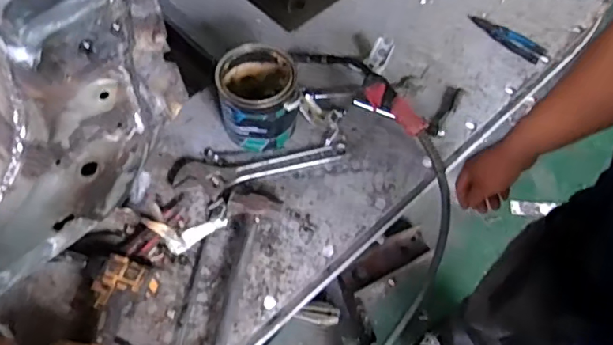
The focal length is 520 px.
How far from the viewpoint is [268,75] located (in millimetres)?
1152

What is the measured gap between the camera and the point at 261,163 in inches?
43.07

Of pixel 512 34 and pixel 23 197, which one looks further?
pixel 512 34

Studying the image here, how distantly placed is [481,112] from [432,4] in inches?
14.30

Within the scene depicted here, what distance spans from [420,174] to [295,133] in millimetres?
285

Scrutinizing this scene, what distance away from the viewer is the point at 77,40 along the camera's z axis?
0.425 metres

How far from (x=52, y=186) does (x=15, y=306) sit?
0.537 m

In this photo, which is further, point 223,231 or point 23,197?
point 223,231

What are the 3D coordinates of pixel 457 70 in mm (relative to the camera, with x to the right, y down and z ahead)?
(365, -245, 1262)

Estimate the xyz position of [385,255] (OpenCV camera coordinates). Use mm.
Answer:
(233, 242, 1530)

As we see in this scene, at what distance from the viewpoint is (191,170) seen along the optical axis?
1062mm

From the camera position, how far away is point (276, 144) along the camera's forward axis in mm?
1117

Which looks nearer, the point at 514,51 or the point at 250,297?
the point at 250,297

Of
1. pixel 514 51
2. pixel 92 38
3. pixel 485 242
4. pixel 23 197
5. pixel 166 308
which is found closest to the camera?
pixel 92 38

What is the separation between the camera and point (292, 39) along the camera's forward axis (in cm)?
131.8

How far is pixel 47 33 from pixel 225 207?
0.653 metres

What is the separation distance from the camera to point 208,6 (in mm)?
1341

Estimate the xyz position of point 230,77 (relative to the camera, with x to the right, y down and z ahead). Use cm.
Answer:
(-16.0, -20.0, 109.7)

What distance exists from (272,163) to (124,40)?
642 mm

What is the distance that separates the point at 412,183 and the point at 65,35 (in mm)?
815

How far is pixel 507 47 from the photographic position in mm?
1311

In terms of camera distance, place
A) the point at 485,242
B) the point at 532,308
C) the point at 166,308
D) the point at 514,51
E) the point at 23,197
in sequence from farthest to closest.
the point at 485,242 → the point at 514,51 → the point at 166,308 → the point at 532,308 → the point at 23,197

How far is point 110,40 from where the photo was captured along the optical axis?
0.446 metres
